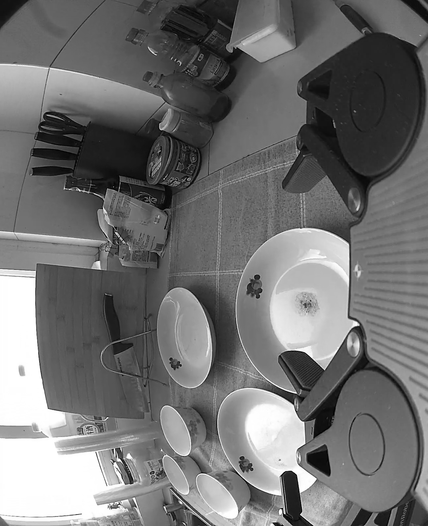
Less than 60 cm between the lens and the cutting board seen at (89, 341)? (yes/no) Yes.
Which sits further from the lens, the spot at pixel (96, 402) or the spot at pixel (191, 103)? The spot at pixel (96, 402).
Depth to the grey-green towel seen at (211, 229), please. 41.2 cm.
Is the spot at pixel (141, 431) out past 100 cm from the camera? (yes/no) No.
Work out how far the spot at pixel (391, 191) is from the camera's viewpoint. 4.2 cm.
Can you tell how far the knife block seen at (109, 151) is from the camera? 43.8 cm.
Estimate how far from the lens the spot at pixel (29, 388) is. 43.5 cm.
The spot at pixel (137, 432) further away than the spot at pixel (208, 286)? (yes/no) Yes.
